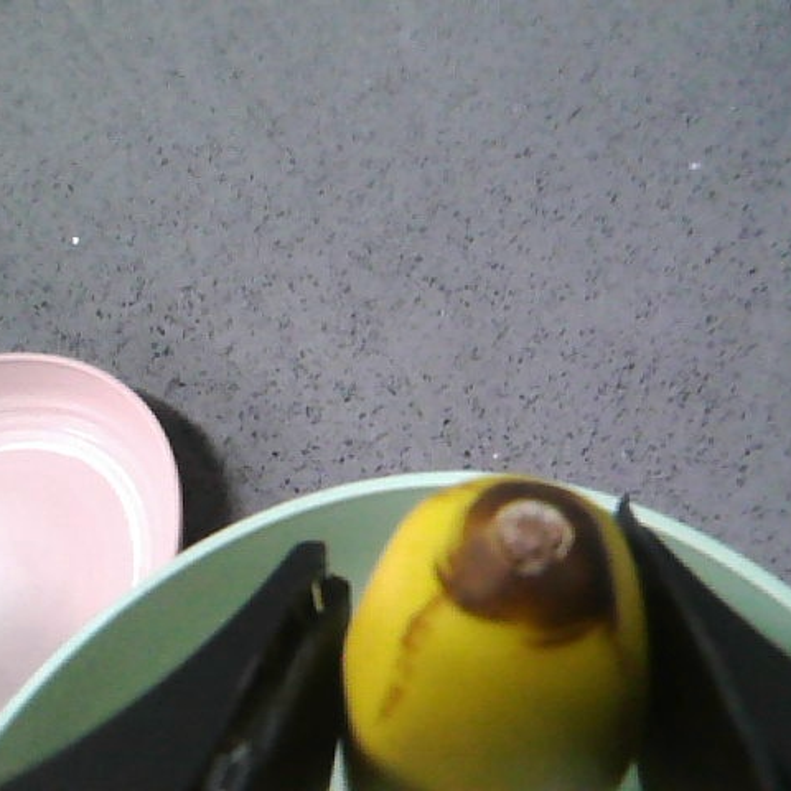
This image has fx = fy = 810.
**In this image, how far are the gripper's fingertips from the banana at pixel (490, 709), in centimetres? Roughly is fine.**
Around 4 centimetres

